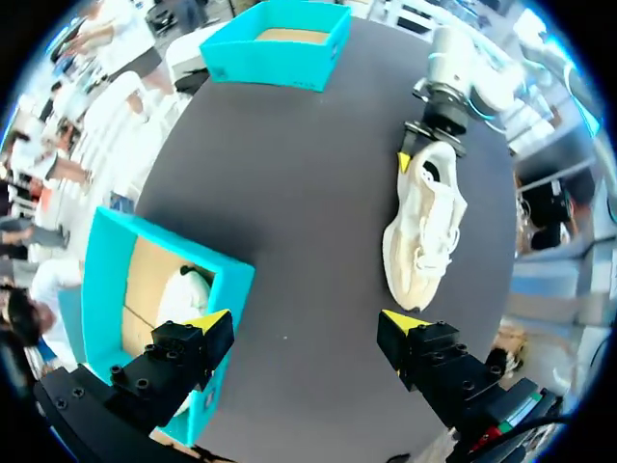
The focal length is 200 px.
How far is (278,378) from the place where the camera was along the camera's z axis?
12.40 inches

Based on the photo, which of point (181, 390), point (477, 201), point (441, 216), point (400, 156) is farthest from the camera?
point (477, 201)

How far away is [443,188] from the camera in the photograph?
25.3 centimetres

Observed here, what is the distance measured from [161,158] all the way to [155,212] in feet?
0.445

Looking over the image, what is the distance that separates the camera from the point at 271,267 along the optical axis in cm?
34.1

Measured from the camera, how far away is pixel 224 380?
1.018 ft

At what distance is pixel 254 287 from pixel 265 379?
0.610ft

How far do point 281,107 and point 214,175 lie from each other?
0.206 metres

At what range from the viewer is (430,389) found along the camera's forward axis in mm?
45

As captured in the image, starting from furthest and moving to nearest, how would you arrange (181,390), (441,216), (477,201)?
(477,201), (441,216), (181,390)

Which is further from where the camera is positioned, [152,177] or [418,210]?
[152,177]

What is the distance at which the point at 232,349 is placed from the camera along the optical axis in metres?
0.321

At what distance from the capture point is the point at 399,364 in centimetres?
7.7

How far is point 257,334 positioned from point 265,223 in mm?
198

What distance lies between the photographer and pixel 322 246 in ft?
1.134

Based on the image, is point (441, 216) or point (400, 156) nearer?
point (441, 216)

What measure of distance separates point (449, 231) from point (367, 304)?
0.610 ft

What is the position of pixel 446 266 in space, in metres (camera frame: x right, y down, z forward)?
(0.287, 0.062, 0.343)

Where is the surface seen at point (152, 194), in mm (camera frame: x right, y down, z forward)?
(-346, -95, 356)

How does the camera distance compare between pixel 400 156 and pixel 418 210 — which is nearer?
pixel 418 210

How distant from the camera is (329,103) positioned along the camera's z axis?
1.261 ft

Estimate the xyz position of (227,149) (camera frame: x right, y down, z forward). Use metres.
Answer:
(-0.163, -0.176, 0.368)

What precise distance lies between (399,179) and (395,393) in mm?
446
